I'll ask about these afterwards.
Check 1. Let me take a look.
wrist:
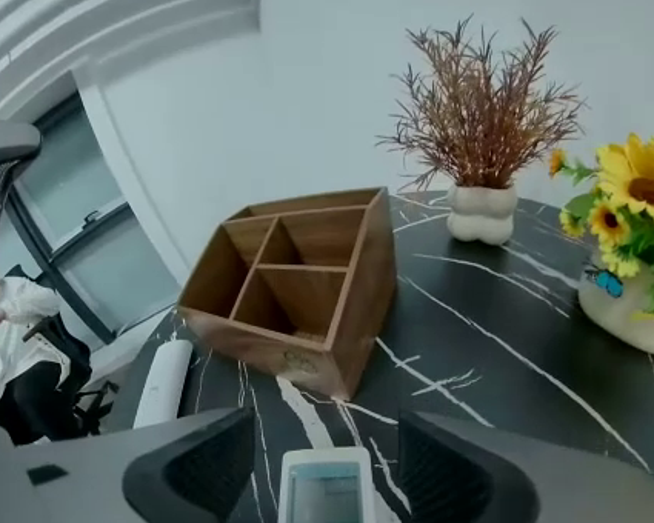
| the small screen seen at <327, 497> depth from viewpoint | 9.5 cm. |
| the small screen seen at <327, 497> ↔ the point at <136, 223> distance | 188.9 cm. |
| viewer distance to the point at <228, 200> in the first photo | 138.6 cm. |
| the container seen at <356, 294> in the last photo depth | 15.8 cm. |
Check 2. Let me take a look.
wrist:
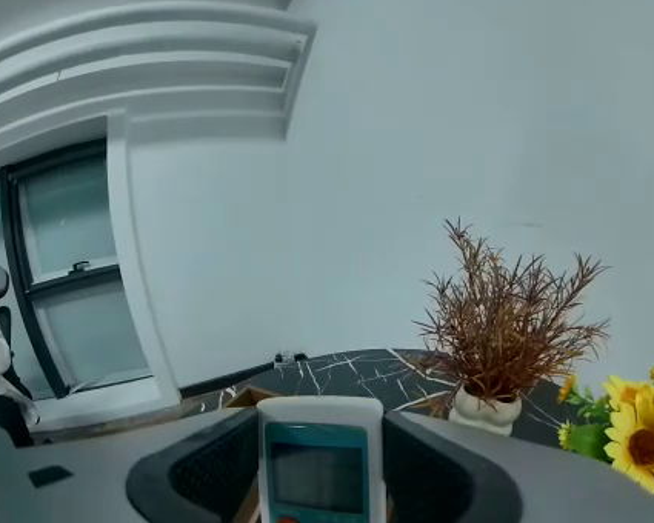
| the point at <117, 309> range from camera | 124.5 cm. |
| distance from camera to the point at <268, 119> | 136.1 cm. |
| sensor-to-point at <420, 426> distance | 7.4 cm. |
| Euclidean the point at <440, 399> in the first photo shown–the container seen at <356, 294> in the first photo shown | 10.5 cm. |
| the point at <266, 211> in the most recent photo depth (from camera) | 141.6 cm. |
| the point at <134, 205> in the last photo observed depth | 107.2 cm. |
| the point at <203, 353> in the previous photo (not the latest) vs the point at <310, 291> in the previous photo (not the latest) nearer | The point at <310, 291> in the previous photo (not the latest). |
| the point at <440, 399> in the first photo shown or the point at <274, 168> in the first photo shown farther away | The point at <274, 168> in the first photo shown. |
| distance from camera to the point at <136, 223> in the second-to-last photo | 137.1 cm. |
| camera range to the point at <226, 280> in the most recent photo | 134.6 cm. |
